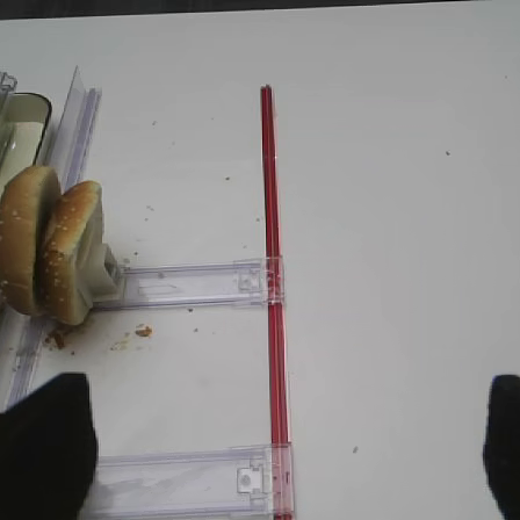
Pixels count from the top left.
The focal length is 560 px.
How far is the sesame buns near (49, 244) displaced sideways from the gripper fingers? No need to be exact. 14 centimeters to the left
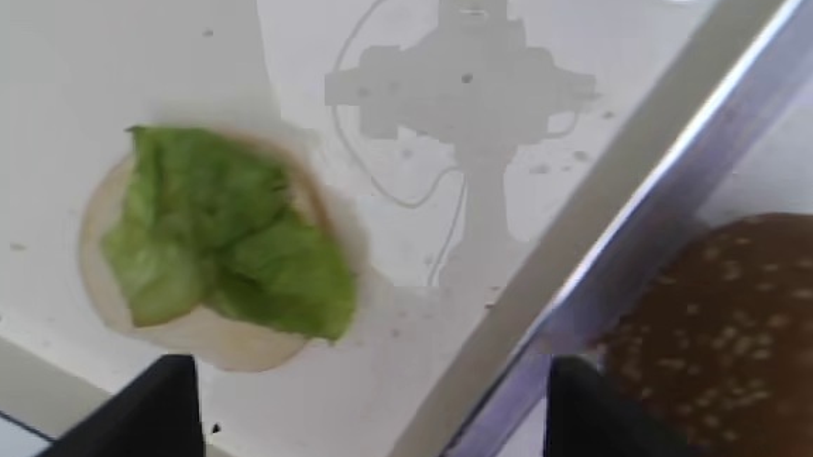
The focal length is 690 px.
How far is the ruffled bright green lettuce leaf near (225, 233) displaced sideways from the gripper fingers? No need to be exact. 5 centimeters to the left
